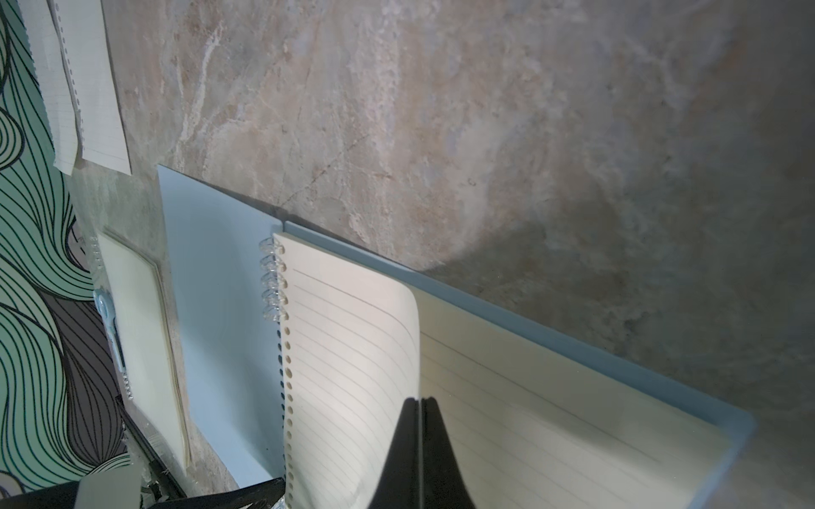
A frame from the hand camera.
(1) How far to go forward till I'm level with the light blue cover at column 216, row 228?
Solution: 120 mm
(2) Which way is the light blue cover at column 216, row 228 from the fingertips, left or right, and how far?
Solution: left by 137 mm
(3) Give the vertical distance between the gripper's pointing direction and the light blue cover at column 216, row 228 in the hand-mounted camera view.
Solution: up by 13 mm
